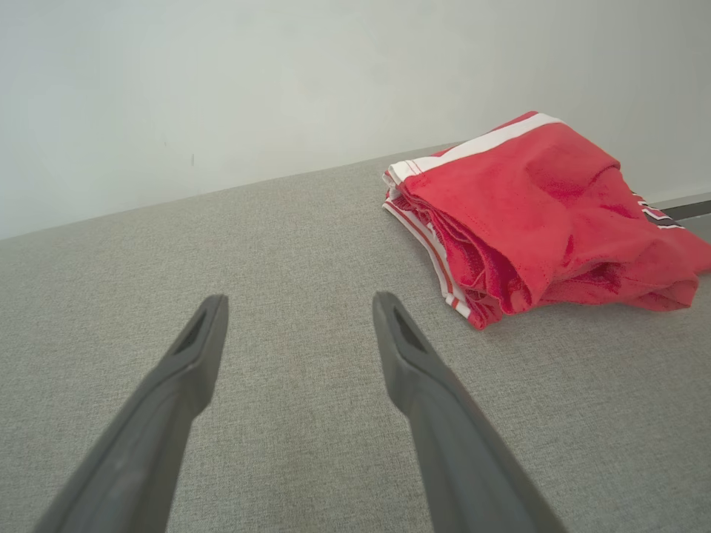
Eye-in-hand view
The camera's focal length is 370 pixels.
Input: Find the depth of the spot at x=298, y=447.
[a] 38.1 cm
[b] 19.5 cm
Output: [b]
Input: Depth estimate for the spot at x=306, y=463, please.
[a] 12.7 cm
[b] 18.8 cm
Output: [b]
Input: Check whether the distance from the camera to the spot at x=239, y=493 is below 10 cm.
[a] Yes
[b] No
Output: [b]
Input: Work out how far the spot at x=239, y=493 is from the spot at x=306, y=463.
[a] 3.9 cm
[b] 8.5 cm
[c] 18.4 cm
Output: [a]
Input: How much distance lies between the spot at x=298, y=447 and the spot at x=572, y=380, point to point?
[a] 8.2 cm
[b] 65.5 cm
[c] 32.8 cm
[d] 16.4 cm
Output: [d]
